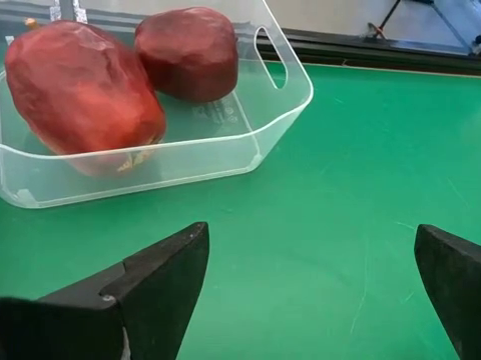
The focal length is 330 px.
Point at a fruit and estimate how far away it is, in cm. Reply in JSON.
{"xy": [85, 103], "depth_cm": 17.8}
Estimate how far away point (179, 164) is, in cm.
22.1
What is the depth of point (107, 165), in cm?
18.8
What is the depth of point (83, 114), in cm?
17.8
